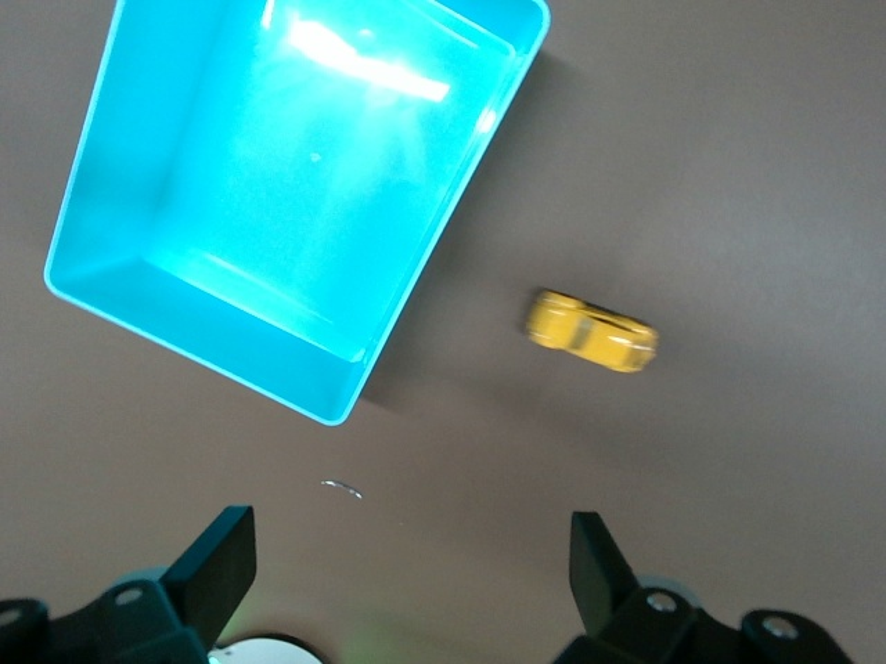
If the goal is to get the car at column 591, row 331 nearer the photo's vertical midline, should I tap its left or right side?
right

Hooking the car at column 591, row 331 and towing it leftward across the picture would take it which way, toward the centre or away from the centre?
toward the centre

